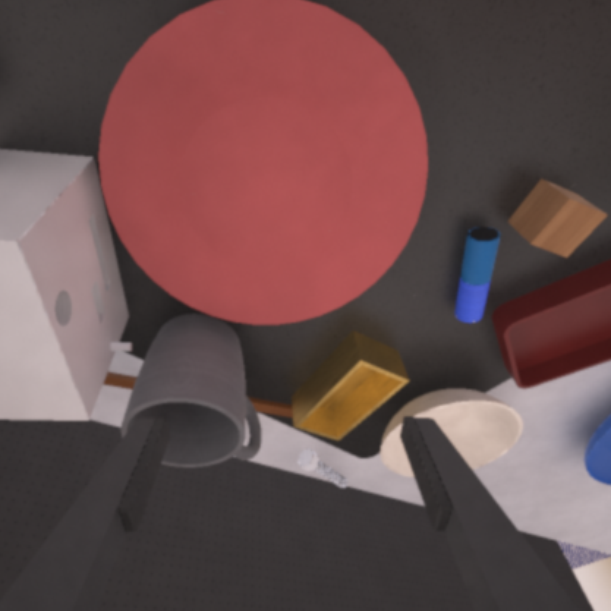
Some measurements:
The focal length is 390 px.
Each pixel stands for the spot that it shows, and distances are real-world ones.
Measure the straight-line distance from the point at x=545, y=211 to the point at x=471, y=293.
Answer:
6.2 cm
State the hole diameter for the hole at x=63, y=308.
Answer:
1.6 cm
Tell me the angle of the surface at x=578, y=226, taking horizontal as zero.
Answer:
0 deg
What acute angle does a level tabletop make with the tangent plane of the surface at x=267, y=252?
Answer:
0 deg
